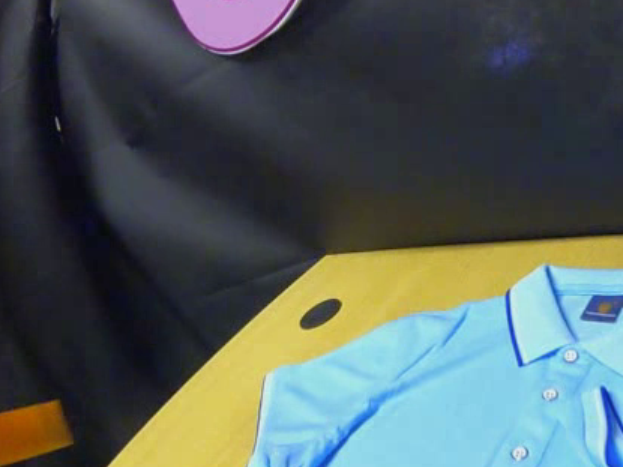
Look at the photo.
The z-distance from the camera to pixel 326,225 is 61.1 centimeters.
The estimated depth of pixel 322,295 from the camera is 57.9 centimeters.
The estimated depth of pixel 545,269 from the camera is 37.9 centimeters.
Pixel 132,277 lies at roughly 78.4 centimeters from the camera.
